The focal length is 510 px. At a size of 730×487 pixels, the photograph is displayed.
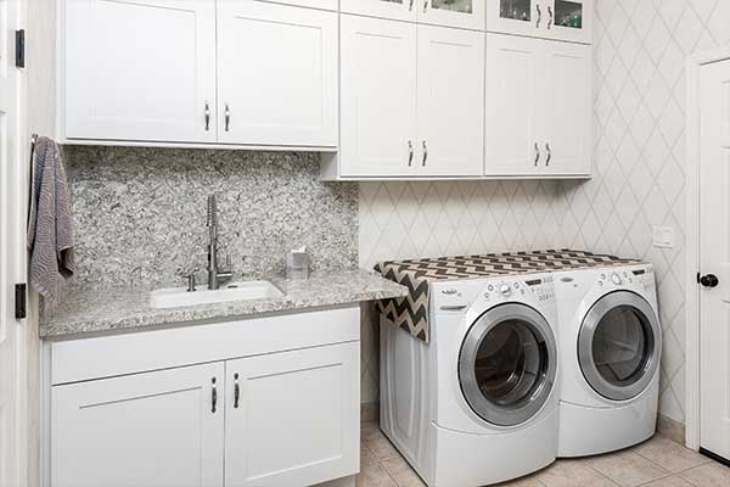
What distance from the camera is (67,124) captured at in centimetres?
192

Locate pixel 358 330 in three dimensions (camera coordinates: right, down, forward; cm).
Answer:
(-3, 38, 218)

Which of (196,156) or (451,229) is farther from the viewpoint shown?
(451,229)

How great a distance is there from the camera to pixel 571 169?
300cm

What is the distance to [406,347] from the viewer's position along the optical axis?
246cm

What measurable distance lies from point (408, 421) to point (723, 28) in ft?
7.84

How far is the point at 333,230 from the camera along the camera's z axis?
2.76 metres

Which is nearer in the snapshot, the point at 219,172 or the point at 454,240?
the point at 219,172

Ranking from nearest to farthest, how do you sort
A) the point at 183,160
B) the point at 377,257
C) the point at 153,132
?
the point at 153,132 < the point at 183,160 < the point at 377,257

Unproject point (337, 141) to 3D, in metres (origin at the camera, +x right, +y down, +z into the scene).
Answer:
(-0.13, -0.48, 2.39)

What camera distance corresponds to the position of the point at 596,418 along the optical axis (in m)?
2.53

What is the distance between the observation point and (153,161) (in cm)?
237

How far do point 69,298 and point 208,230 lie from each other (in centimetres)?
66

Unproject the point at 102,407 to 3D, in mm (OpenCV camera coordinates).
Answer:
(-921, 575, 1778)

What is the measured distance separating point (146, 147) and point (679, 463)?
2979mm

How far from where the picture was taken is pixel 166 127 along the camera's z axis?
2072 mm

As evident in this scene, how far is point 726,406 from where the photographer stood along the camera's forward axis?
2451 mm

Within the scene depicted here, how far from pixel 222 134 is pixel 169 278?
2.47ft

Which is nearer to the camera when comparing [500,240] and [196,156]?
[196,156]

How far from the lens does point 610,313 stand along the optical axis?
259 centimetres

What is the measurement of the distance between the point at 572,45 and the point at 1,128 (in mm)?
2808

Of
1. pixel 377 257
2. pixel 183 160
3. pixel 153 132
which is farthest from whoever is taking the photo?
pixel 377 257

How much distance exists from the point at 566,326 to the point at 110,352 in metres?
2.01
